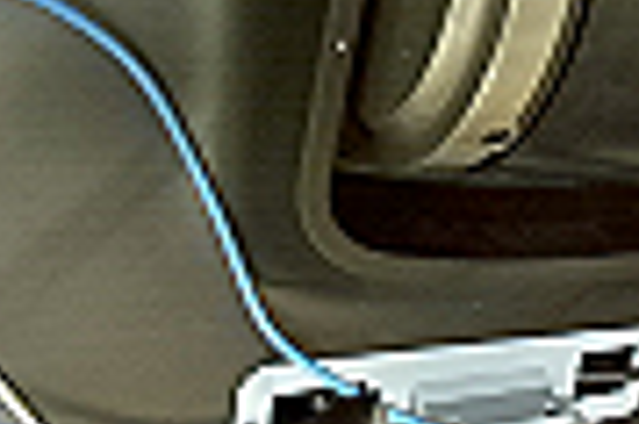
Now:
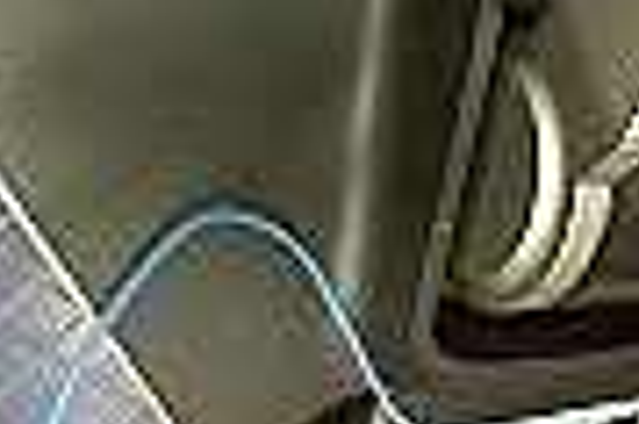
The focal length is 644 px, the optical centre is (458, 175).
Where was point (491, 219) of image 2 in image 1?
[402, 15]
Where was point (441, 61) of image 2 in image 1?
out of view
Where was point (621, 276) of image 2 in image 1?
[597, 116]
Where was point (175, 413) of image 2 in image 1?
out of view
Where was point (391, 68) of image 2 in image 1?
out of view
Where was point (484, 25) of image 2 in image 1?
out of view
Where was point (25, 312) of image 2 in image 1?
out of view
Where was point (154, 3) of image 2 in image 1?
out of view
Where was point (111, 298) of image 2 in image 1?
out of view
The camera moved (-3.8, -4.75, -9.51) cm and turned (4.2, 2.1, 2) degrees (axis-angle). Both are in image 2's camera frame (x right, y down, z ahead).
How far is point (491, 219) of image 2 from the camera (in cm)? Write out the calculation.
Match in image 1: (402, 15)
Lens distortion: small
With the camera's turn undone = (402, 15) rotated by (-4.2, -2.1, -2) degrees = (374, 66)
Shift in y = 66 - 219 = -153 px
Pixels from centre = 66 - 175 = -109 px
Depth = (focal length · move down - pixels from centre · move ahead) / shift = (644 · (-4.75) - (-109) · (-9.51)) / (-153) = (-3059 - 1036.59) / (-153) = -4095.59 / (-153) = 26.8 cm
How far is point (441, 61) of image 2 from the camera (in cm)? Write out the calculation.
Match in image 1: out of view, so can't triangulate
Estimated depth ≈ 27.7 cm
